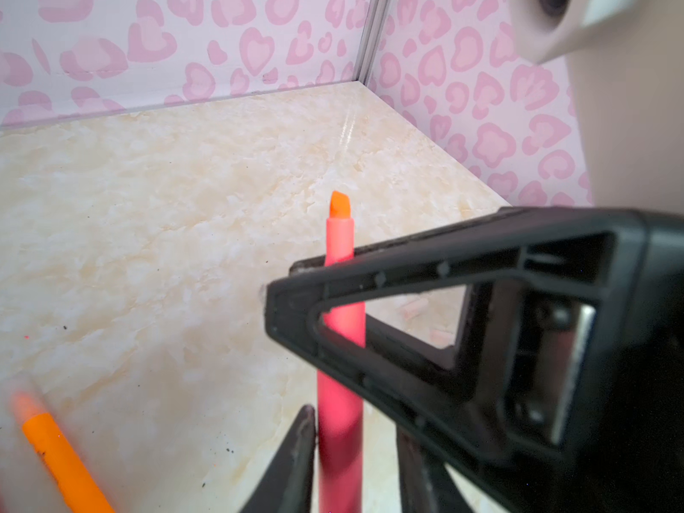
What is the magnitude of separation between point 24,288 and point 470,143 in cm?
74.0

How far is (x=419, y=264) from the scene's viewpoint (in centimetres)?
7.1

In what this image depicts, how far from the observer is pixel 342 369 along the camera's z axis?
0.272ft

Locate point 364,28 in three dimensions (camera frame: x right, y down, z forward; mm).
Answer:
(55, -506, 678)

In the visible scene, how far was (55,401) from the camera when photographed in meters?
0.235

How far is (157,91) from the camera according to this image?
1.603 ft

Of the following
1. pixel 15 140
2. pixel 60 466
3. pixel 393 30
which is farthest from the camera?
pixel 393 30

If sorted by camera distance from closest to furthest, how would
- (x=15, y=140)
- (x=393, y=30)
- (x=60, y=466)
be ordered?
(x=60, y=466)
(x=15, y=140)
(x=393, y=30)

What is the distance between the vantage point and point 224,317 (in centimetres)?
30.3

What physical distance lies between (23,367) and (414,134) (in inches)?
26.20

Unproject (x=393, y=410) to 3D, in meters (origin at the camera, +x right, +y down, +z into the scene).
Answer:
(0.014, 0.039, 0.077)

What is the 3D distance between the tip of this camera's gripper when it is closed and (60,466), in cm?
24.1

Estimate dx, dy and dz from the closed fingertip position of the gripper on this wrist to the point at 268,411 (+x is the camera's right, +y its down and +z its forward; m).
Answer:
(-0.070, 0.081, 0.169)

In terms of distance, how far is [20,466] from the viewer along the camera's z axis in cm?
21.1

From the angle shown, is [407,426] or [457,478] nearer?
[407,426]

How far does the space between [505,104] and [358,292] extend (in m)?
0.654

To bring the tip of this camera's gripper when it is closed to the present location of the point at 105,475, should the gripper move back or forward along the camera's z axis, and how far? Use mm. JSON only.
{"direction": "forward", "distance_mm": 123}

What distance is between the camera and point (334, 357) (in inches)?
3.33

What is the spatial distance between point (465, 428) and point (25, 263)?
1.313ft

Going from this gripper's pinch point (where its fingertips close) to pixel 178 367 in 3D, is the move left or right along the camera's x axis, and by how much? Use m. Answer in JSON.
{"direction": "left", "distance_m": 0.151}

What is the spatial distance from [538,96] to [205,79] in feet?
2.007

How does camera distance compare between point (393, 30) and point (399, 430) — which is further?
point (393, 30)

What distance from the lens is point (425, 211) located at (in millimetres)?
488

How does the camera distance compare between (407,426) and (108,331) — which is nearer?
(407,426)

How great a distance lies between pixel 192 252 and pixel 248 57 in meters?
0.406

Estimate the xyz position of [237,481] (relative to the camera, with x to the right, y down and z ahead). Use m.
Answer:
(-0.082, 0.166, 0.231)

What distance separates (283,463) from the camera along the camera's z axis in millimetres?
71
